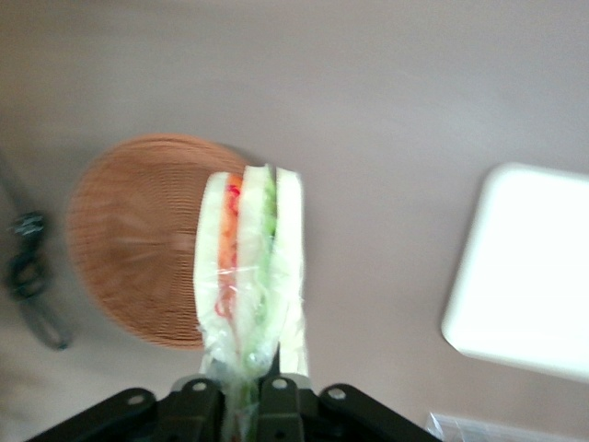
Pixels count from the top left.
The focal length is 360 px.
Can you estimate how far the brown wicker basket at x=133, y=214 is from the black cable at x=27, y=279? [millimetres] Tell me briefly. The distance is about 214 mm.
